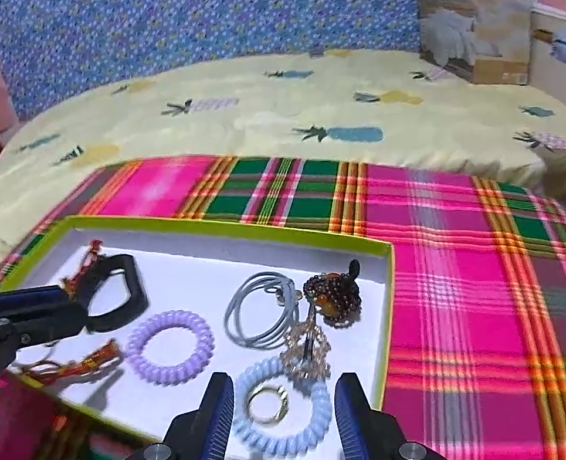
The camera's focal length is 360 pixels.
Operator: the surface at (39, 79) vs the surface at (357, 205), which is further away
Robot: the surface at (39, 79)
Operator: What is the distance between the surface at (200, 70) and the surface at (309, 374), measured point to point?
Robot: 1266 millimetres
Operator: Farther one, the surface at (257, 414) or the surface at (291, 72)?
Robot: the surface at (291, 72)
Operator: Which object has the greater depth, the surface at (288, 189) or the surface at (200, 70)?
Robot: the surface at (200, 70)
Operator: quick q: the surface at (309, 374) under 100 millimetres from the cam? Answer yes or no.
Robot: no
